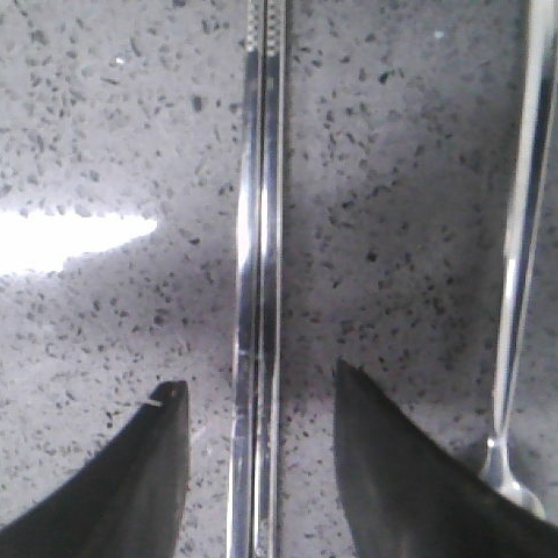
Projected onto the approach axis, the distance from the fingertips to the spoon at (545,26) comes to 1.6 inches.
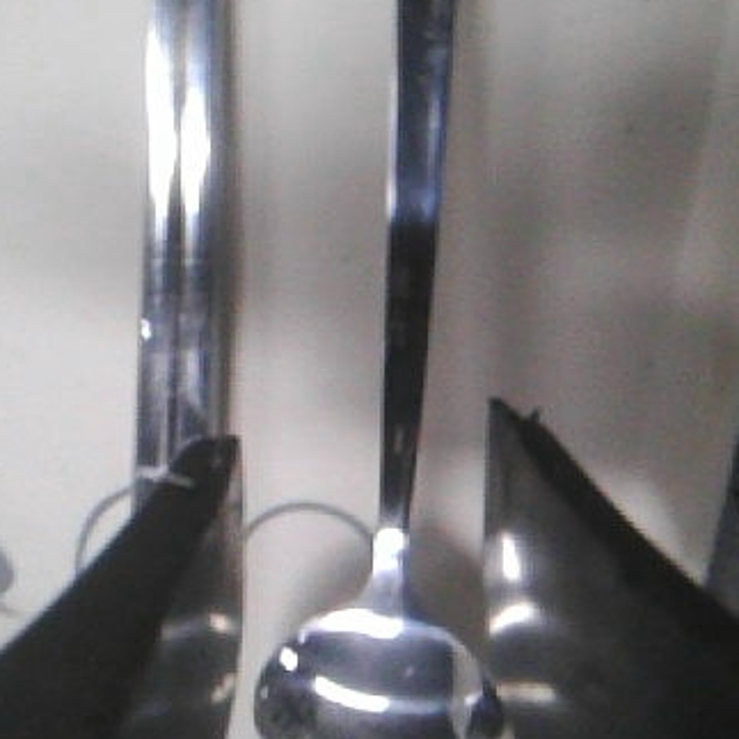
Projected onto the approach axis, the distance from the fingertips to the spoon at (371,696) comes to 1.0 inches.
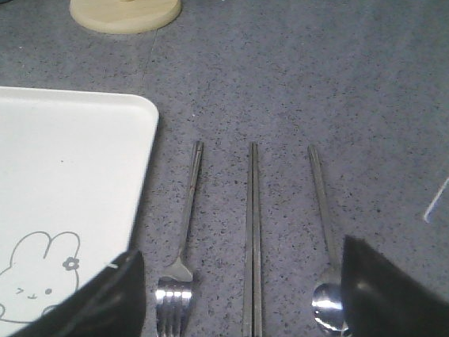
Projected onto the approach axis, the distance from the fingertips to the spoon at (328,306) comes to 5.2 inches.
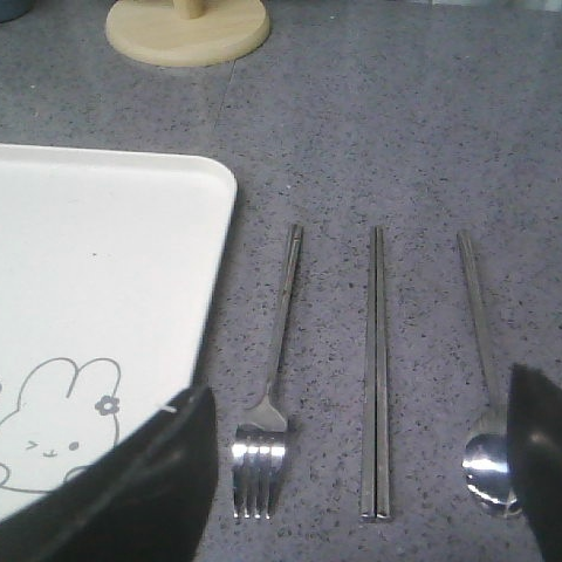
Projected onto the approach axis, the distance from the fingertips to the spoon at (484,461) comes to 5.3 inches.
